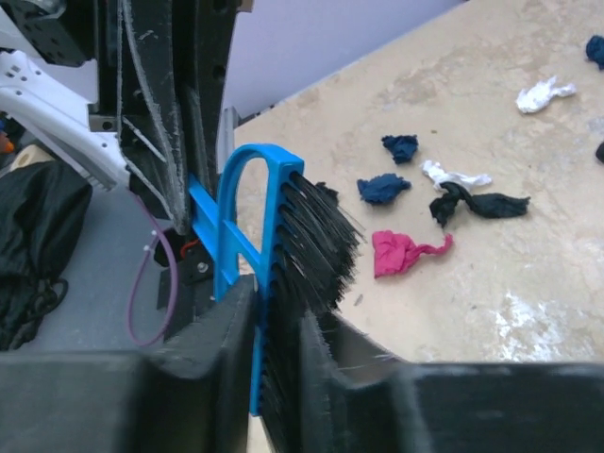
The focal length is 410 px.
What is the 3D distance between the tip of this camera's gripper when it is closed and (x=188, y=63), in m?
0.134

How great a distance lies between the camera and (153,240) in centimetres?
63.9

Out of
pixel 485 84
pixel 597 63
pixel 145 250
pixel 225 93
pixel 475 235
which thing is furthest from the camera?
pixel 225 93

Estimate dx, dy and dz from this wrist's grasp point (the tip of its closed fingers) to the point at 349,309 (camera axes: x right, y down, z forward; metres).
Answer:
(0.059, 0.056, 0.272)

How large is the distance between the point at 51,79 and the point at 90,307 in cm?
33.9

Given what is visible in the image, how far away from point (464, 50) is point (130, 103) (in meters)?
0.516

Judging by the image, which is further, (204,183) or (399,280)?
(399,280)

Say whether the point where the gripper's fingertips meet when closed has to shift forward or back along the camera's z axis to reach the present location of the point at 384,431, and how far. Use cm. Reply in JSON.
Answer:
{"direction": "back", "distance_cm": 10.1}

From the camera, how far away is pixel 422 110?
548 millimetres

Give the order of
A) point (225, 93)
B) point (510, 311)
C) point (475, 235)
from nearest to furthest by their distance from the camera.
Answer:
point (510, 311), point (475, 235), point (225, 93)

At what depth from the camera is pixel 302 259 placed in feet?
0.390

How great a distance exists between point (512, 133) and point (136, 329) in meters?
0.519

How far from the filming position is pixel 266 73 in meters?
0.747

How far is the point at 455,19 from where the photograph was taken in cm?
63.9

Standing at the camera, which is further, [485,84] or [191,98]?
[485,84]

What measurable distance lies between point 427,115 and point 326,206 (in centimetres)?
47.3

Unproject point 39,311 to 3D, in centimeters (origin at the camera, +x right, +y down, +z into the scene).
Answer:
(-44.1, 14.3, 65.5)

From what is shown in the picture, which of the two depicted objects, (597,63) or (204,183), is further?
(597,63)

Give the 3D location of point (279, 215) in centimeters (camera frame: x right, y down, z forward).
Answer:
(-0.7, -0.3, 12.1)

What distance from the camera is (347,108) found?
0.630 metres

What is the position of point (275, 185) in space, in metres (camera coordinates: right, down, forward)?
(-0.008, -0.012, 0.117)

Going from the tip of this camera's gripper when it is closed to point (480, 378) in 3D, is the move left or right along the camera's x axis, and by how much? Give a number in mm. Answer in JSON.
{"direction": "right", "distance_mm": 25}

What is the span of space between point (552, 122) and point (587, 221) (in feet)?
0.434

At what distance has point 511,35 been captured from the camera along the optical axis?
558 millimetres

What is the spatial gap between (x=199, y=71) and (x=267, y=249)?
0.402 feet

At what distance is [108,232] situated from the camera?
726 mm

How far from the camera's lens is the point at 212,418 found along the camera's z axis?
0.066 m
